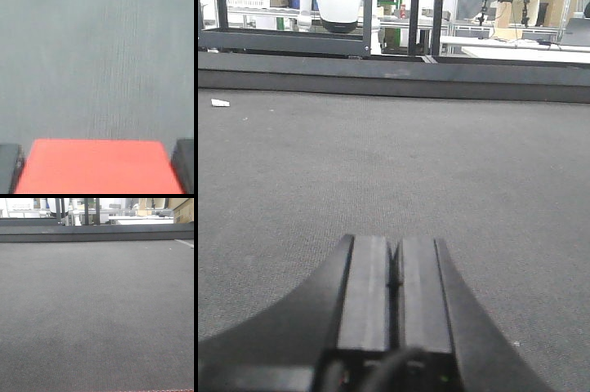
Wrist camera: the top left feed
The estimated depth of pixel (127, 172) from the camera is 10 cm.
Pixel (18, 179) has a depth from the camera of 10 cm.
Going straight from pixel (150, 108) to pixel (18, 179) covers 27 cm.
